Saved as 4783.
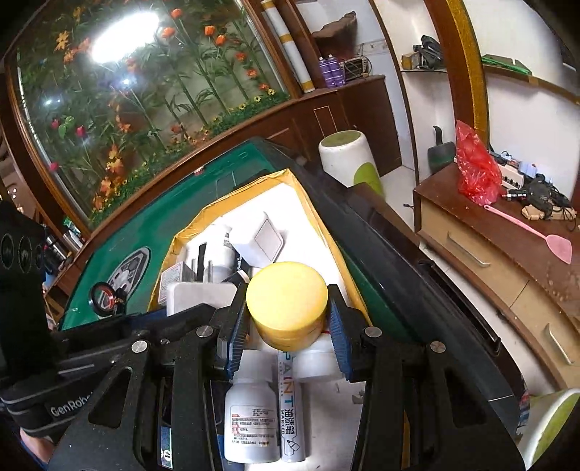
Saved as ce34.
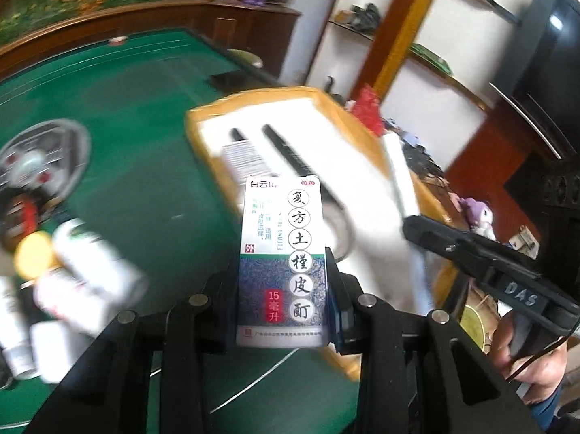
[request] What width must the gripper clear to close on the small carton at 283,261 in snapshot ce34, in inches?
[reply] 1.3 in or so.
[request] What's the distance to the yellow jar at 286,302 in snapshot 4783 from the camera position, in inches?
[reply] Looks like 4.0 in.
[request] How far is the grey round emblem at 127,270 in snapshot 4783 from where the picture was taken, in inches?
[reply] About 15.6 in from the camera.
